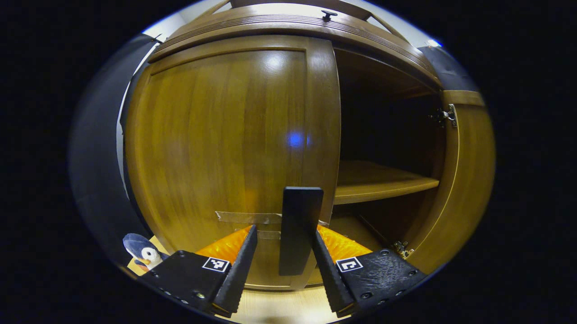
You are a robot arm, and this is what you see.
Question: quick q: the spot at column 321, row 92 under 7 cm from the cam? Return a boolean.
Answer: False

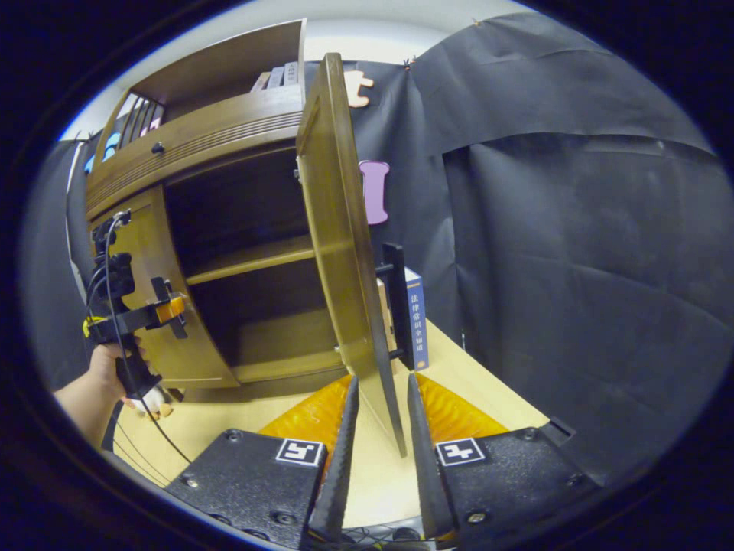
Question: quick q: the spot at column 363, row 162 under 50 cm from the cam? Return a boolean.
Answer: False

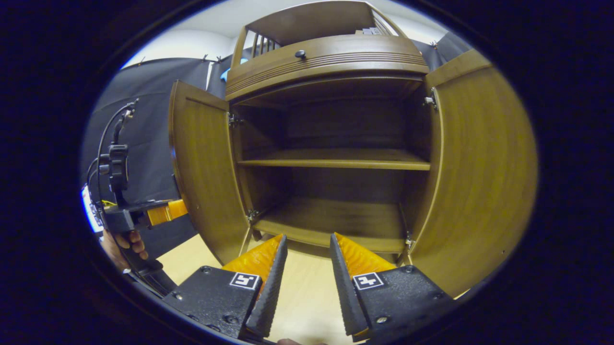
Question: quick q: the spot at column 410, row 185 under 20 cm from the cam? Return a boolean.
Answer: False

